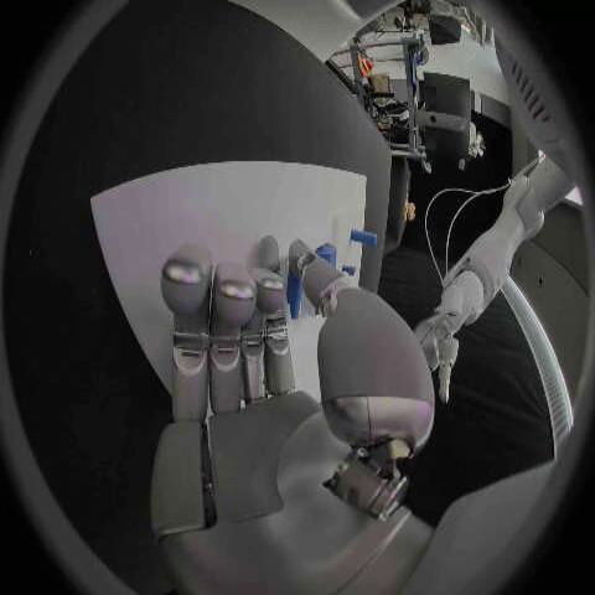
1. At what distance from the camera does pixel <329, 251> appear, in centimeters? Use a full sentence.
From the lens, pixel <329, 251> is about 16.1 cm away.
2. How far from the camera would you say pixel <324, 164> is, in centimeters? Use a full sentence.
In this image, the depth of pixel <324, 164> is roughly 17.3 cm.
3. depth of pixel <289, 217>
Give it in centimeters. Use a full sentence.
Seen from the camera, pixel <289, 217> lies at a depth of 14.6 cm.
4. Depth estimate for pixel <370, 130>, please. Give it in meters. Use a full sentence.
Pixel <370, 130> has a depth from the camera of 0.285 m.
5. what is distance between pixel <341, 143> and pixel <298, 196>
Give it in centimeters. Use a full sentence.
In the real scene, pixel <341, 143> and pixel <298, 196> are separated by 13.1 cm, point to point.
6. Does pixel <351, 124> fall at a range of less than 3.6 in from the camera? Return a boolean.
false
